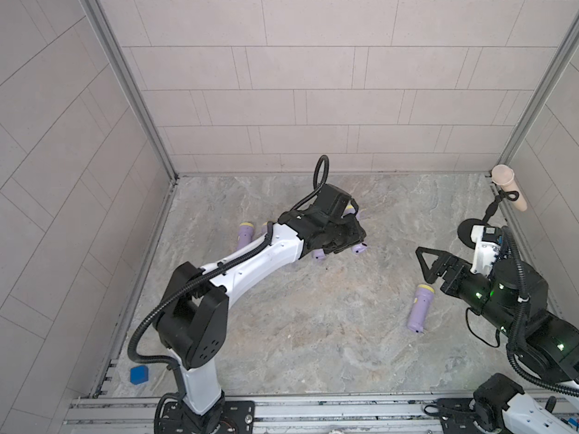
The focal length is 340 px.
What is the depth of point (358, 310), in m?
0.898
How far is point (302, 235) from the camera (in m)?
0.596
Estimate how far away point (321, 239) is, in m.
0.638
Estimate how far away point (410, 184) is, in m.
1.188
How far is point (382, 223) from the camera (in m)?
1.079
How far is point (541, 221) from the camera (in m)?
1.023
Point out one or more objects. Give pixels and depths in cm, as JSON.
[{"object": "beige microphone on stand", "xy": [503, 175], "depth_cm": 82.3}]
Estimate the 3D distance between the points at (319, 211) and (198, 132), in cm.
65.5
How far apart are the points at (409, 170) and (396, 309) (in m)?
0.546
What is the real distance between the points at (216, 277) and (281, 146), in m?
0.746
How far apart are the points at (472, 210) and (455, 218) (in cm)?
7.3
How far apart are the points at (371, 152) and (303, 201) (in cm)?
57.1
